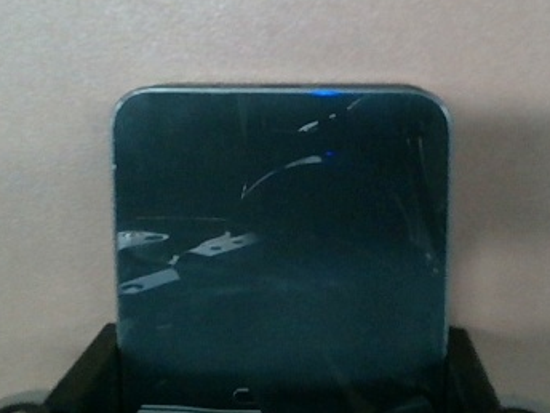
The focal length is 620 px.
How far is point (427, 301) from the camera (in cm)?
13.3
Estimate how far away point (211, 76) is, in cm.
14.6
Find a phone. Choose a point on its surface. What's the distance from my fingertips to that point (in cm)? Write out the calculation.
Where the fingertips would meet: pixel (291, 351), depth ≈ 16.4 cm
Phone: pixel (283, 210), depth ≈ 13.3 cm
Forward = object depth − fingertip depth = 13.3 − 16.4 = -3.1 cm
Right of the fingertips ≈ 0.1 cm
Down from the fingertips ≈ -4.2 cm
Straight-line distance = √(forward² + right² + down²) = √((-3.1)² + 0.1² + (-4.2)²) = 5.2 cm
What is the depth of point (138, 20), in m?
0.146
